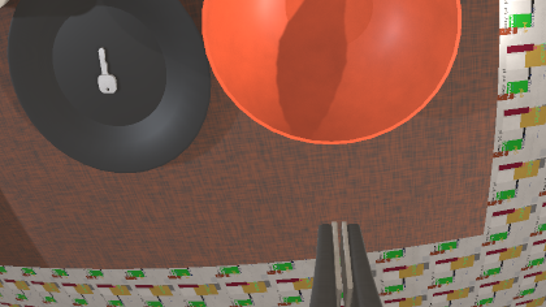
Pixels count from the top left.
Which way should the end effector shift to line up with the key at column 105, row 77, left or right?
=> Left.
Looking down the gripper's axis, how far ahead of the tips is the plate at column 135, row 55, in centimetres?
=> About 27.7 cm.
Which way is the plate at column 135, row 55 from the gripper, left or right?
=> Left.
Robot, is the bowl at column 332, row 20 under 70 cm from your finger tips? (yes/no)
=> Yes.
